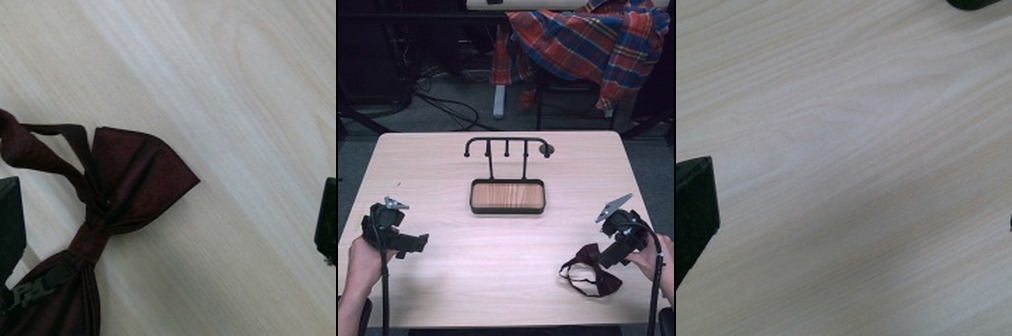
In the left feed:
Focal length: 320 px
how far away is point column 98, row 159 from the camera in this shot
[meters] Answer: 0.156
Looking at this photo, what's the depth of point column 21, row 284 (meters)? Answer: 0.145
How far is point column 329, row 320 from where the picture was taken (meters)? Answer: 0.181
Check which of point column 330, row 316 and point column 47, row 314 is farther from the camera. Answer: point column 330, row 316
Can you tell how far point column 121, row 65 is from the camera (meters)? Answer: 0.176
How far is point column 200, row 188 from where the picture was taken (meters)? Answer: 0.177
